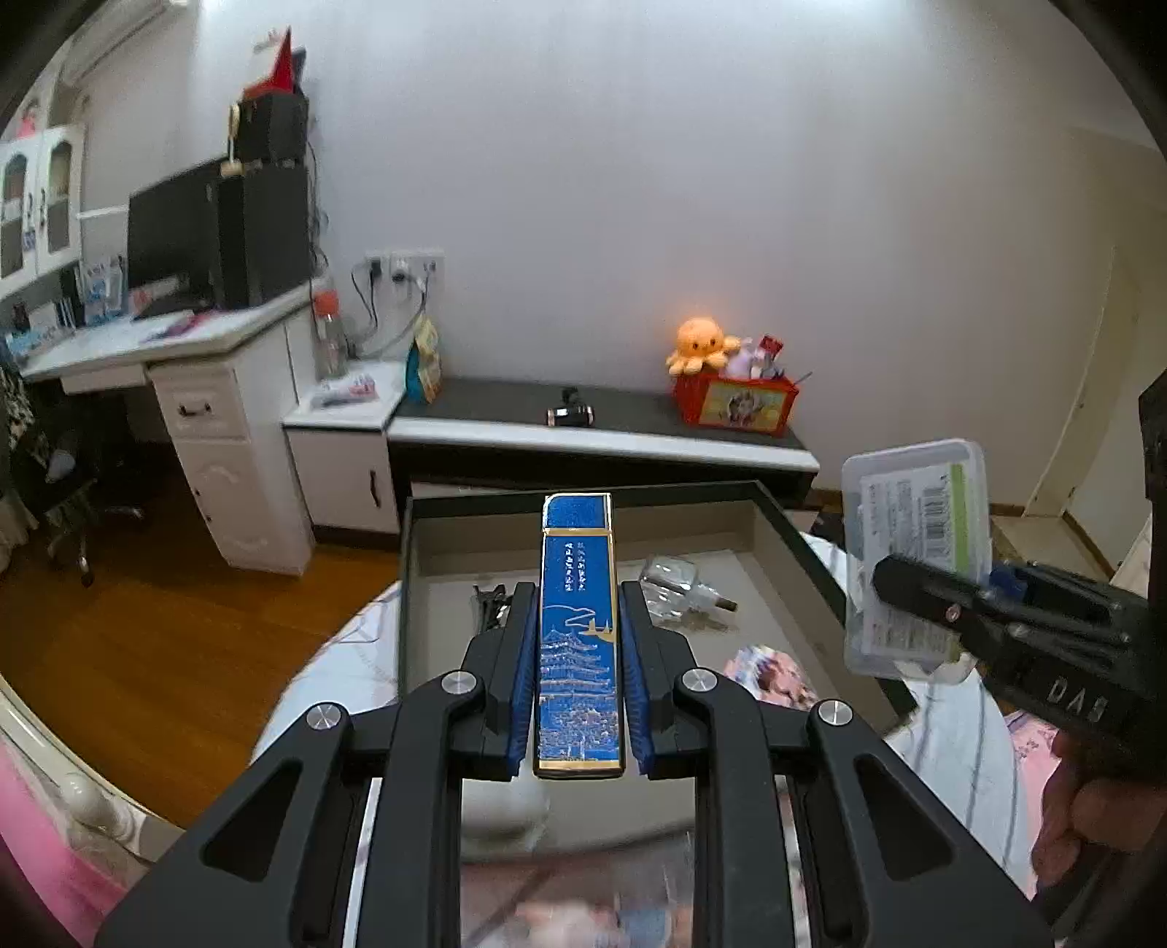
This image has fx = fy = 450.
I need the width of the long blue box at (580,655).
Answer:
1.9cm
Of the dark-rimmed grey tray and the low dark-topped cabinet, which has the smaller depth?
Answer:
the dark-rimmed grey tray
At what distance from the camera does the red box at (737,402) appear?
Answer:
119.8cm
If I'm looking through this camera, how far away is the long blue box at (580,655)?
Answer:
9.2cm
Work out how far the case is from the camera's viewpoint.
Answer:
12.7cm
